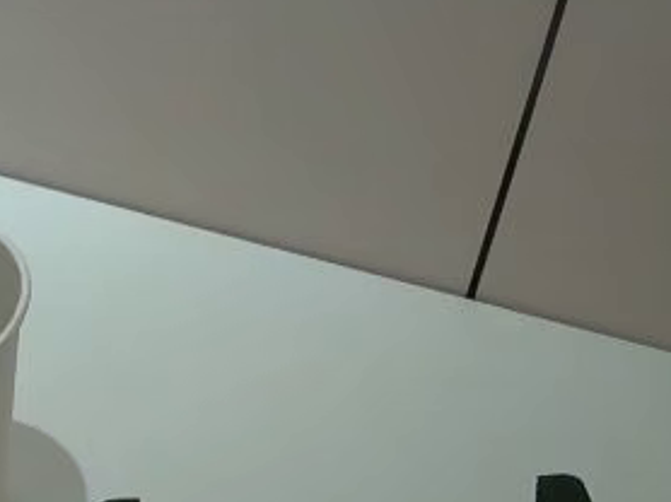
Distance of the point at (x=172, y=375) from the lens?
Looks like 42.8 cm.
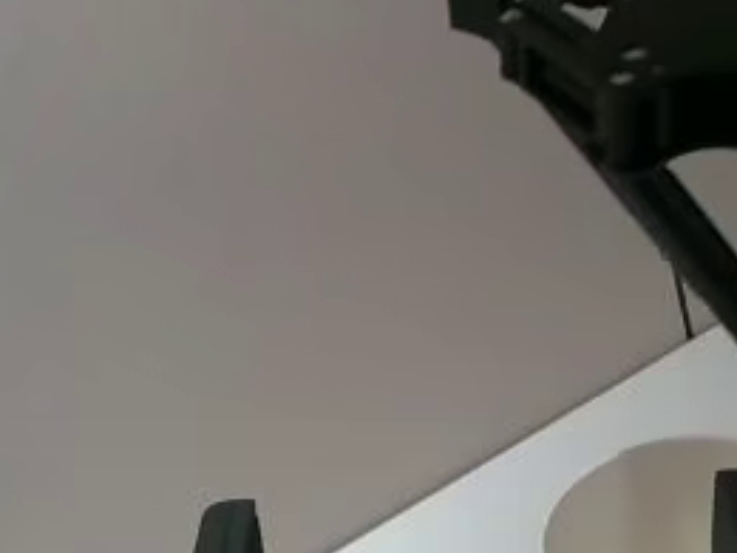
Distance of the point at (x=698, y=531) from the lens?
Looks like 39.0 cm.
